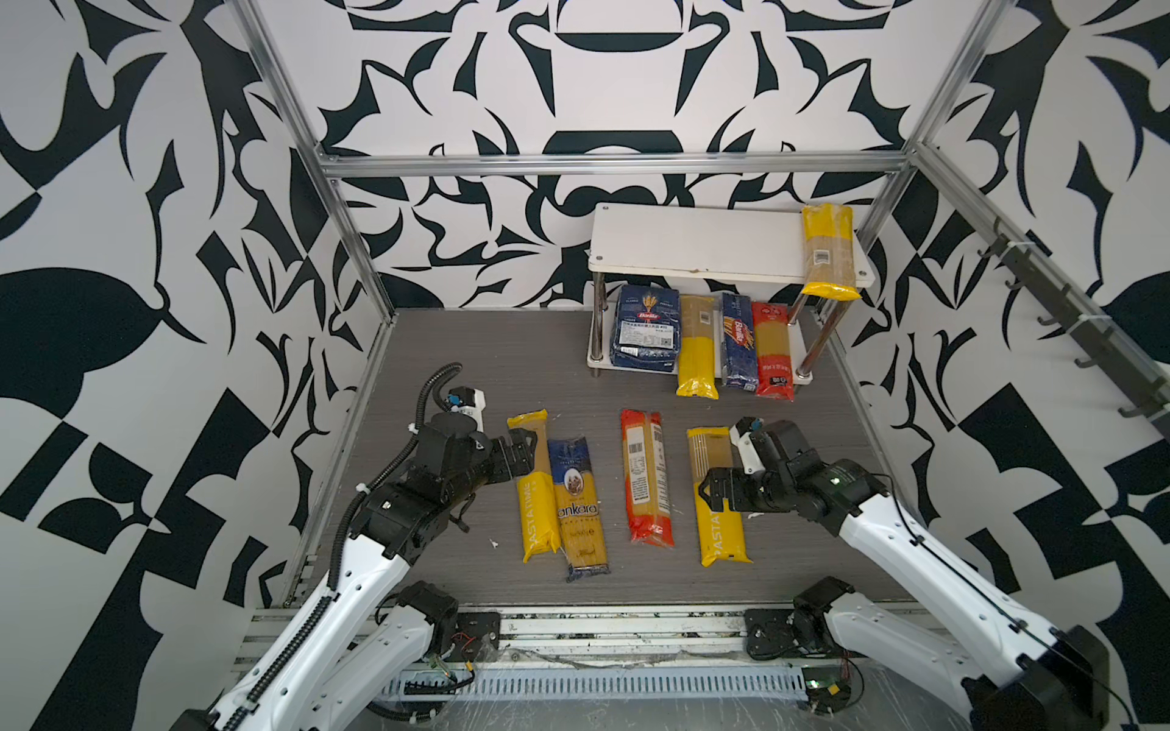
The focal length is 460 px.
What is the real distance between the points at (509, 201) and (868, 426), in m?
0.964
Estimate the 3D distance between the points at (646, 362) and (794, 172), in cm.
51.7
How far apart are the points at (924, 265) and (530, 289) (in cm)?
87.9
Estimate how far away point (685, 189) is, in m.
1.020
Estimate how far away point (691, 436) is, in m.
0.973
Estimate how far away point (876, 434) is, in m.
1.052
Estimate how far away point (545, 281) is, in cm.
121.1
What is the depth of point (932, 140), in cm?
90.0
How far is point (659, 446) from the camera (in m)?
0.954
